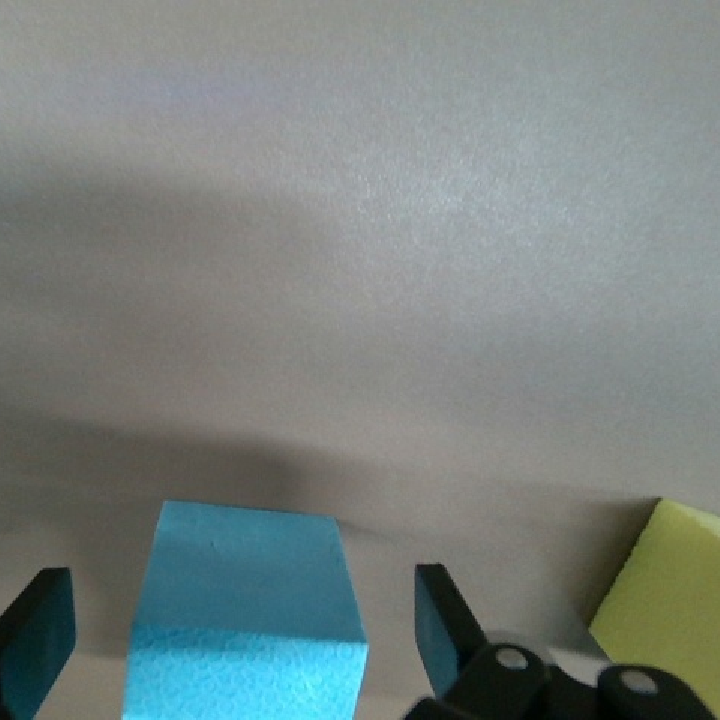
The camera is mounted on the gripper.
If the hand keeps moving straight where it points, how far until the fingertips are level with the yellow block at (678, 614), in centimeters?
Approximately 1.3 cm

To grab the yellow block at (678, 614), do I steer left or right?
Right

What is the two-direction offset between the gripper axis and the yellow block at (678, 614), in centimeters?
Right by 13.5 cm; down by 2.1 cm

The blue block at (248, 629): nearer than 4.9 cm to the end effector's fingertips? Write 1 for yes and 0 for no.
1

